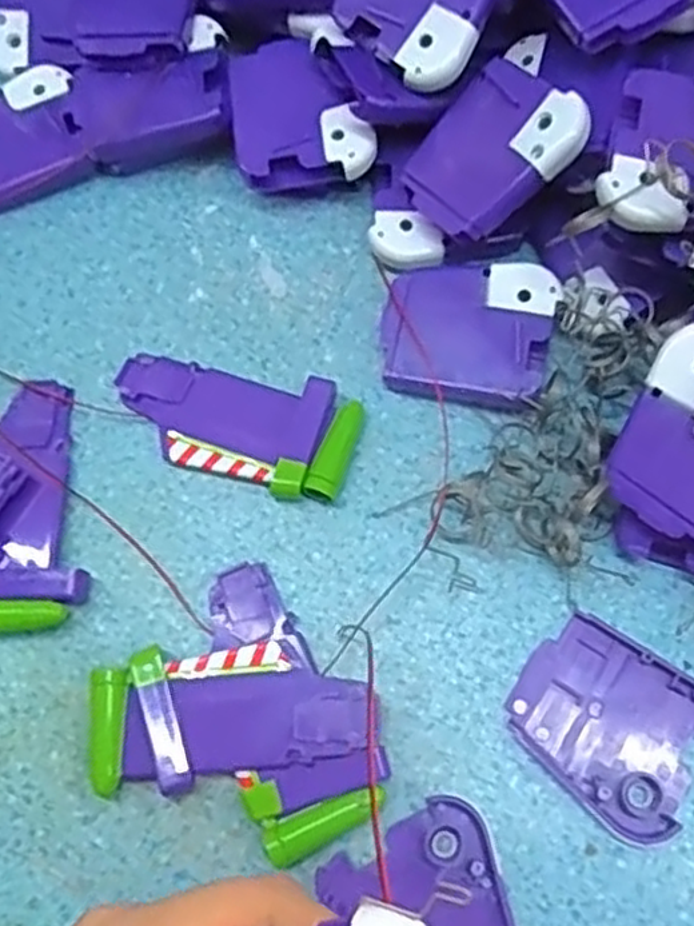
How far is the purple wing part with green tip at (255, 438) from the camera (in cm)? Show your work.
Endpoints: (115, 385), (365, 418)
Actual size ≈ 9.0 cm
Apparent size = √((365 − 115)² + (418 − 385)²) = 252 px
Focal length ≈ 850 px
Depth = focal length × actual size ÷ apparent size = 850 × 9.0 ÷ 252 = 30.4 cm
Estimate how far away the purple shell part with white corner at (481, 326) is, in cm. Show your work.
Endpoints: (379, 334), (552, 334)
Actual size ≈ 6.3 cm
Apparent size = 552 − 379 = 173 px
Depth = focal length × actual size ÷ apparent size = 850 × 6.3 ÷ 173 = 31.0 cm
